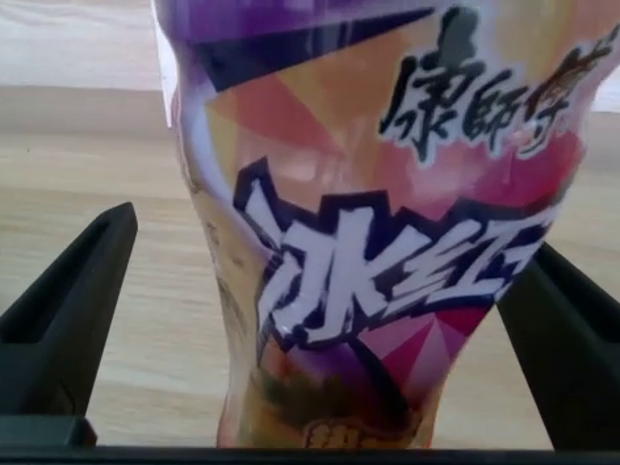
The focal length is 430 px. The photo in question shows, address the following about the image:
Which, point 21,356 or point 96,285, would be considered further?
point 96,285

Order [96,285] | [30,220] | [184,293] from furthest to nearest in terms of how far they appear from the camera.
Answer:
[30,220], [184,293], [96,285]

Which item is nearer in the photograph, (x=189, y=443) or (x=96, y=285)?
(x=96, y=285)

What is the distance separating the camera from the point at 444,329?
6.3 cm

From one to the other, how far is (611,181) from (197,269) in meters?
0.301

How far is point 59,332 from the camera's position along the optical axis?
74mm

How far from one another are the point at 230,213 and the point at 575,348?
2.82 inches

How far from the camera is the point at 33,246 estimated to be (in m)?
0.239

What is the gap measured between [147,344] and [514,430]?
0.150m

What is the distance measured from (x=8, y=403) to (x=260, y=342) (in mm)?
38

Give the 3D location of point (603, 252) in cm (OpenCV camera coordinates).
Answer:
(16.7, 1.2, 26.2)

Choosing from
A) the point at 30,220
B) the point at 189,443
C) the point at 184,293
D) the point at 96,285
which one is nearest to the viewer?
the point at 96,285

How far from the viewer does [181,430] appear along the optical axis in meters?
0.156

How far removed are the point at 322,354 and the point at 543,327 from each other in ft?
0.185

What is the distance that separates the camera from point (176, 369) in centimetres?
17.7

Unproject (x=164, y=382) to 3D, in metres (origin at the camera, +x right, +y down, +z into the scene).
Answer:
(-0.059, 0.061, 0.171)

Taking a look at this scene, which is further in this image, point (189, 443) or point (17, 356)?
point (189, 443)

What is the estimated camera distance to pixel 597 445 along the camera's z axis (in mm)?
80

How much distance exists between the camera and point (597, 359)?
0.079 m

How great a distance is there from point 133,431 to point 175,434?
0.052ft

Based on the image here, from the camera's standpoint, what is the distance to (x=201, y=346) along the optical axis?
0.188 metres

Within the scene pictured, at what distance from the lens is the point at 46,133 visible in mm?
369

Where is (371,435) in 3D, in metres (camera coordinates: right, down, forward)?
(0.011, 0.036, 0.079)
